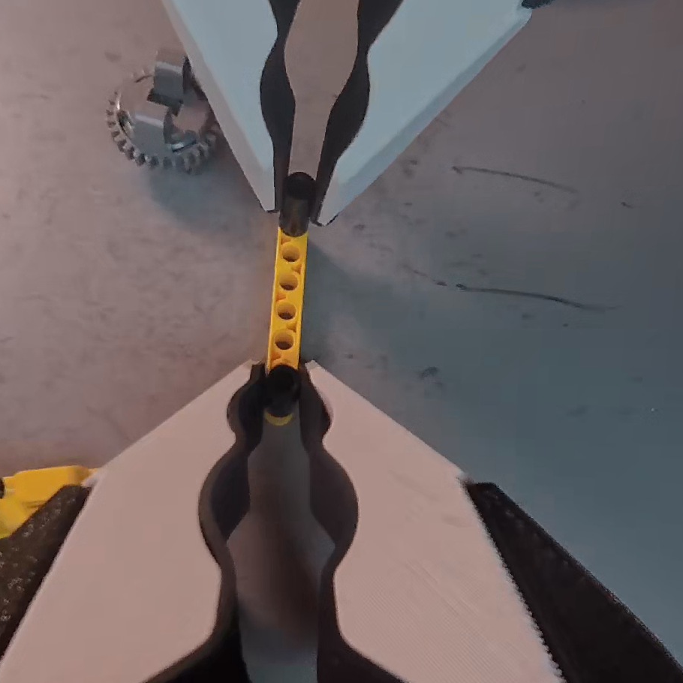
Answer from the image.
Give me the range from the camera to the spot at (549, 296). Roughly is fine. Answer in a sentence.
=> The distance between the lens and the spot at (549, 296) is 0.18m.
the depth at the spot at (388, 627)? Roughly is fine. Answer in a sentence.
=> From where the picture was taken, the spot at (388, 627) is about 0.07m away.
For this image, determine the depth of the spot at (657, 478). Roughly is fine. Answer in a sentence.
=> The camera sees the spot at (657, 478) at a depth of 0.16m.
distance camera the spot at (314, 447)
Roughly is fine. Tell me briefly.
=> The camera depth at the spot at (314, 447) is 0.13m.
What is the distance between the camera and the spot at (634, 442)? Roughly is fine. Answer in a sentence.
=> Looking through the camera, the spot at (634, 442) is about 0.17m away.
